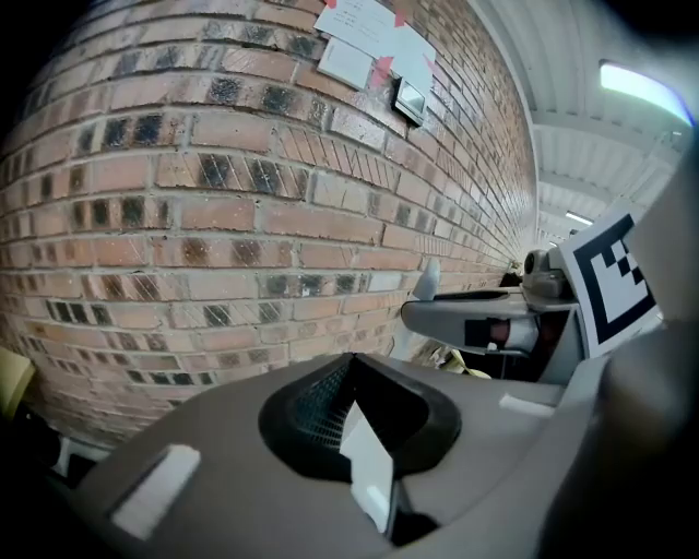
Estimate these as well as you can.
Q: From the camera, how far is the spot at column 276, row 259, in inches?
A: Close to 10.8 inches.
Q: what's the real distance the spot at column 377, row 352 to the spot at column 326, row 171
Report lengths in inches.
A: approx 23.3 inches
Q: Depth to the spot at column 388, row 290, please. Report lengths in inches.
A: Maybe 18.3 inches.
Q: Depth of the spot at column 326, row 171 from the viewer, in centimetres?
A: Its depth is about 25.0 centimetres.
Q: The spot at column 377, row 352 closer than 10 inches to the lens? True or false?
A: False.
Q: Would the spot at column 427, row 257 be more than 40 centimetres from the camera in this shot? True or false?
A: True.
